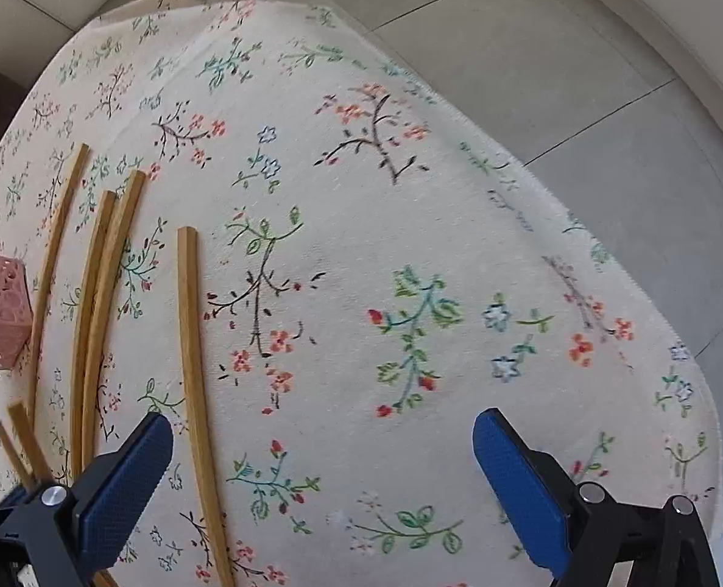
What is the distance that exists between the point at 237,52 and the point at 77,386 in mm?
218

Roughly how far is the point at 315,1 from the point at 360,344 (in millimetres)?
628

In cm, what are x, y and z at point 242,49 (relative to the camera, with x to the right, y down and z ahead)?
(-6.3, -14.1, 17.3)

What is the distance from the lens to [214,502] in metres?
0.143

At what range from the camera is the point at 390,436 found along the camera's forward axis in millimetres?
131

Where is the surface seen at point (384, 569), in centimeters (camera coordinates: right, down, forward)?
(1.2, 11.2, 12.3)

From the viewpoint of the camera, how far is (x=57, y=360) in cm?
18.6

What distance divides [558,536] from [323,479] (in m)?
0.097

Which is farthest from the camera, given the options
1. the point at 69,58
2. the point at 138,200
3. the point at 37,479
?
the point at 69,58

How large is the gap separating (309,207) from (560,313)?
0.105 metres

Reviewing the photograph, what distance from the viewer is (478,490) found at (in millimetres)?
120

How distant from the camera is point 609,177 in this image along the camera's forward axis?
14.14 inches

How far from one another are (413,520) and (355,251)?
10.6cm

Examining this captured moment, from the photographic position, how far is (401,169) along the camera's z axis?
14.2 centimetres

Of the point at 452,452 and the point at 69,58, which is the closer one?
the point at 452,452

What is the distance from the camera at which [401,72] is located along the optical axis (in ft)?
0.621

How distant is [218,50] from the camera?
0.180 meters

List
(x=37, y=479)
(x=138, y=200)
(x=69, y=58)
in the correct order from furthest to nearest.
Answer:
(x=69, y=58) > (x=138, y=200) > (x=37, y=479)

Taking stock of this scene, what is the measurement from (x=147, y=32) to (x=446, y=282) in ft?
0.934

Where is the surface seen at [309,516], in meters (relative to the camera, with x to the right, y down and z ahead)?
(-0.020, 0.092, 0.134)

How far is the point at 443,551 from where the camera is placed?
119 millimetres

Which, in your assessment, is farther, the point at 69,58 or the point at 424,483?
the point at 69,58
